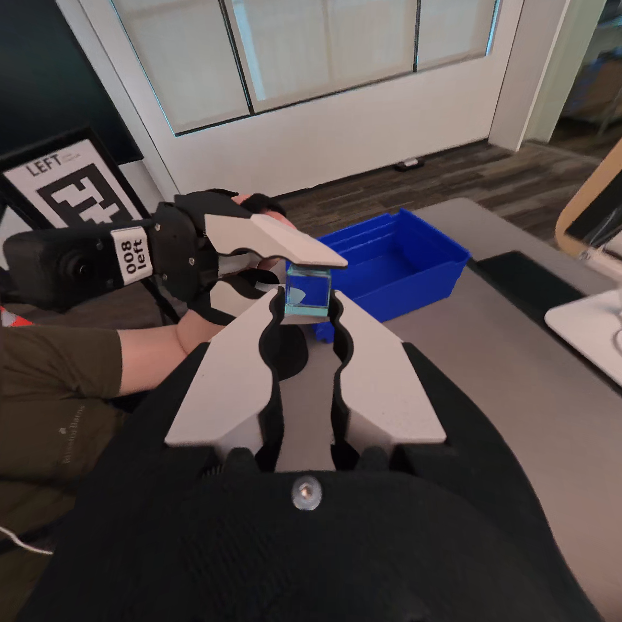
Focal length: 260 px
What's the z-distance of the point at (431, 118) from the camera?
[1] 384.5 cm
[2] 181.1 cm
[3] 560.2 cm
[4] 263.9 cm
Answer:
4
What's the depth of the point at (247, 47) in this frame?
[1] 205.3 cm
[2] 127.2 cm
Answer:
1
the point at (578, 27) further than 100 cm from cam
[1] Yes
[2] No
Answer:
1
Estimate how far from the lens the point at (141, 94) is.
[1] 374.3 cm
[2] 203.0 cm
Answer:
2
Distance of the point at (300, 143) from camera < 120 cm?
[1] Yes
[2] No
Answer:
2
